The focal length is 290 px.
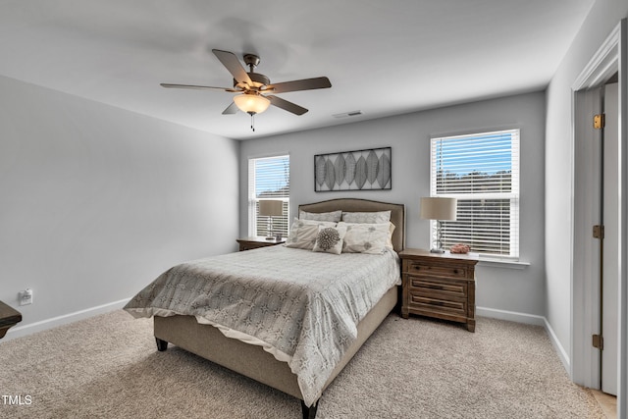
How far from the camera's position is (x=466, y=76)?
280 centimetres

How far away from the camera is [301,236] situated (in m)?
3.65

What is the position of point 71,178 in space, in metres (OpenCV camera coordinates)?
(-2.72, -0.35, 3.26)

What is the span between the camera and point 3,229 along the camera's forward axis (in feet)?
9.18

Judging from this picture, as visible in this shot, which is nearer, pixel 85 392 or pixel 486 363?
pixel 85 392

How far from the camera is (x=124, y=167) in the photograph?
3.75 m

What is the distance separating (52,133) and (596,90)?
491 cm

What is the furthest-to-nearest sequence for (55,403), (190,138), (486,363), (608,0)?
(190,138)
(486,363)
(55,403)
(608,0)

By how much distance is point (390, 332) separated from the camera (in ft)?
9.84

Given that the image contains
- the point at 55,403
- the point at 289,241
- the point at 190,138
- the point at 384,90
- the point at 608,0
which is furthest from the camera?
the point at 190,138

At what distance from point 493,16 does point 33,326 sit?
486 cm

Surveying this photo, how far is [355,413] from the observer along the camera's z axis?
1808mm

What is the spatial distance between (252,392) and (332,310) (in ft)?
2.71

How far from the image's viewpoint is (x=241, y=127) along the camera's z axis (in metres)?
4.53

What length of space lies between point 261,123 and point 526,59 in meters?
3.17

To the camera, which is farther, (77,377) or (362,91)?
(362,91)

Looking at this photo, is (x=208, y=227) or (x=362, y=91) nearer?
(x=362, y=91)

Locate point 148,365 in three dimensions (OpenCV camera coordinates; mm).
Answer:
(-1345, 1269, 2367)

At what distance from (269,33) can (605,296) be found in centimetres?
300

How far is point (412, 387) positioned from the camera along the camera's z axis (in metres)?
2.08

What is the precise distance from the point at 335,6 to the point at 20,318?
7.24 ft

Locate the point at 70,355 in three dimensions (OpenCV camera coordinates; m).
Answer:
(-2.12, 1.27, 2.54)

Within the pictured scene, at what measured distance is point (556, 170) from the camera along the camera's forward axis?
2.66 metres
